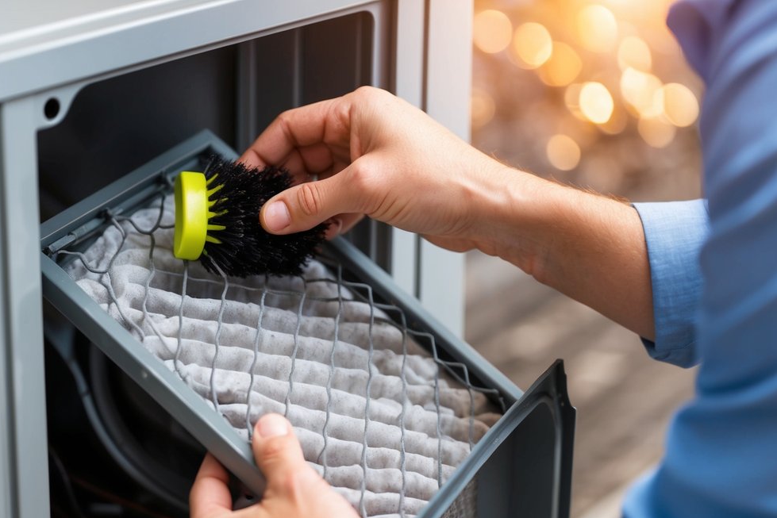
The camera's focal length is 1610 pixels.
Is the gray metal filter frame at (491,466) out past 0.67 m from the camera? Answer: Yep
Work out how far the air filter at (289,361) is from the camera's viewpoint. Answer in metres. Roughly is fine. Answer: That's 0.97 m.
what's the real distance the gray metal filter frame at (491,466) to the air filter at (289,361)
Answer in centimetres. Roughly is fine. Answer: Just about 15 cm.
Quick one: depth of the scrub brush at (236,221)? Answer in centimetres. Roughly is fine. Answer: About 98 cm from the camera.
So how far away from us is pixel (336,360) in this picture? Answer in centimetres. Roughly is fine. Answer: It's roughly 101 cm from the lens.
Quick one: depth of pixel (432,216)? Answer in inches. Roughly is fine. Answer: It's about 40 in away.
